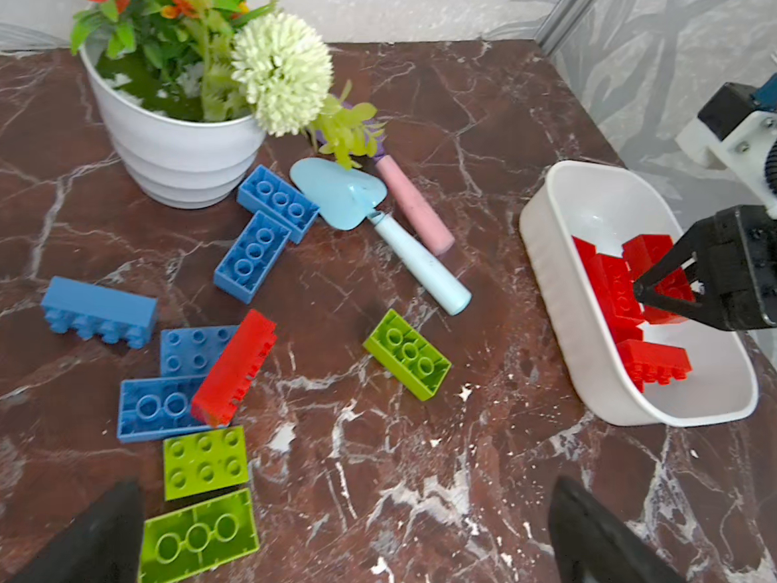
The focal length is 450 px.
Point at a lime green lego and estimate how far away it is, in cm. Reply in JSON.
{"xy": [204, 461], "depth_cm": 27.3}
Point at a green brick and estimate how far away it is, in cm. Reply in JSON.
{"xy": [204, 536], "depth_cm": 25.8}
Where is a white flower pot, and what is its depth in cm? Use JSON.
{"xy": [186, 162], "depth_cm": 29.9}
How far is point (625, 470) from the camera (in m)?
0.39
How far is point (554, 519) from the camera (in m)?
0.09
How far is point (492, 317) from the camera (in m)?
0.42
